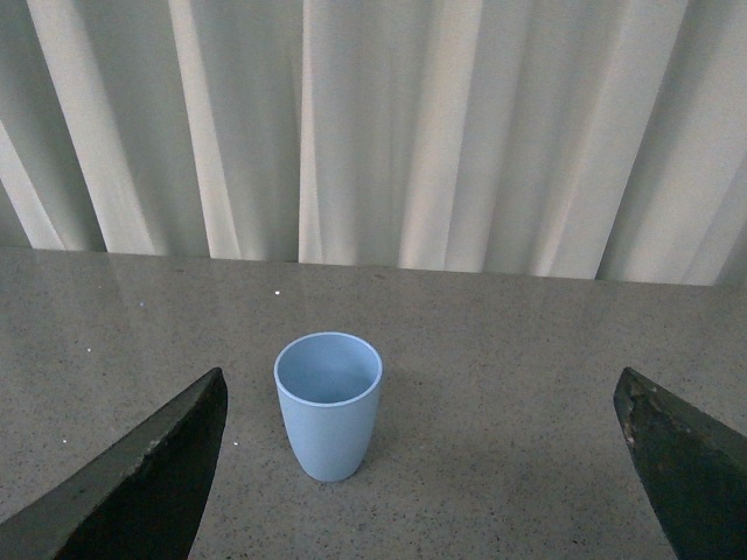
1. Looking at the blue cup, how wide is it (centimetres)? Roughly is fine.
Probably around 7 centimetres.
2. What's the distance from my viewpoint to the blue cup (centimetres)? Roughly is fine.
Roughly 40 centimetres.
